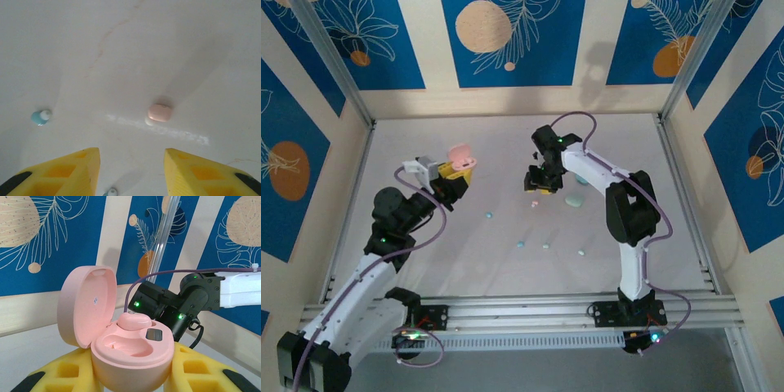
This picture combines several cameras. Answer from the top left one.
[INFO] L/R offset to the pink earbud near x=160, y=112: 3cm to the right
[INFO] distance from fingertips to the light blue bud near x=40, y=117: 16cm
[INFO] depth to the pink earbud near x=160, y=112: 16cm
